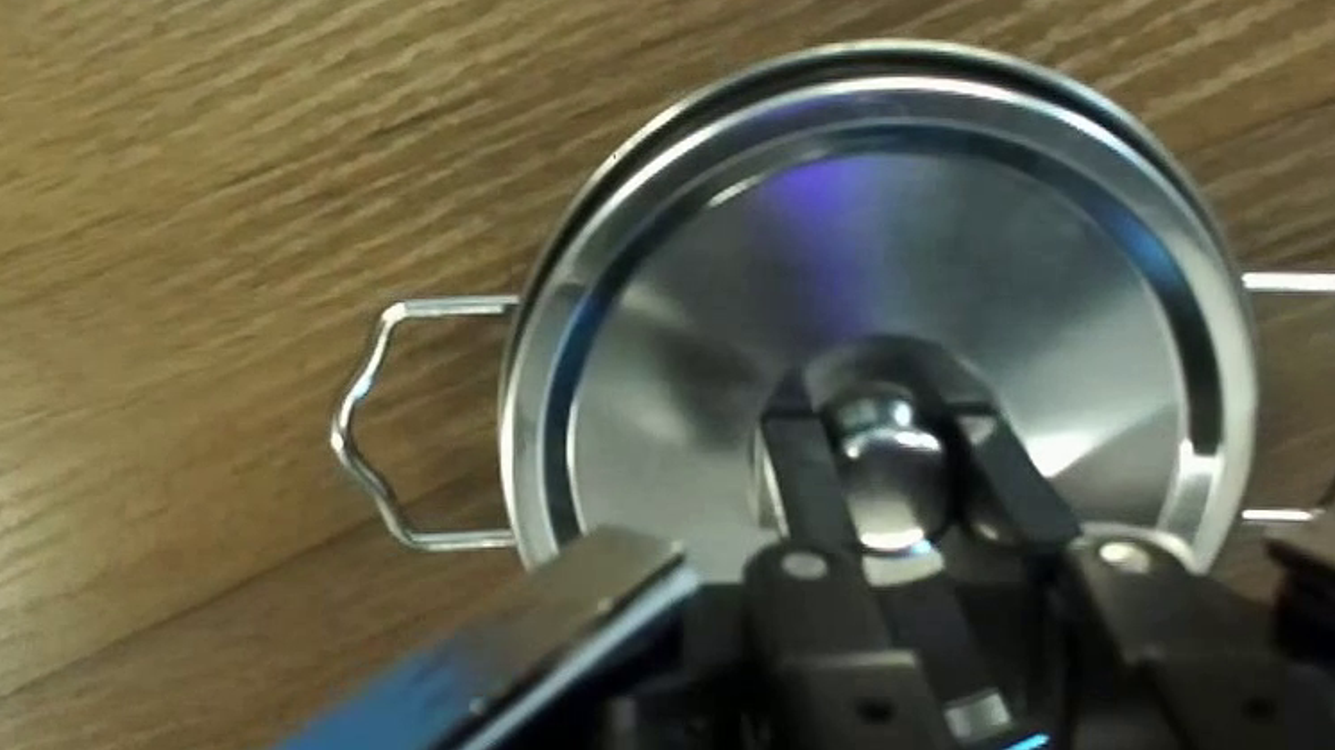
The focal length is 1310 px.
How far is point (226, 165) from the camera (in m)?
0.188
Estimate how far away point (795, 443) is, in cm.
16.2
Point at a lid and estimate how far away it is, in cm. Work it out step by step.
Pixel: (893, 190)
Endpoints: (520, 316), (1243, 299)
Size in pixels = √((1243 - 520)² + (316 - 299)²) = 723 px
True size ≈ 9.6 cm
Distance = focal length × true size / size in pixels = 1310 × 9.6 / 723 = 17.4 cm
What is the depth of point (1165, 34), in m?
0.184
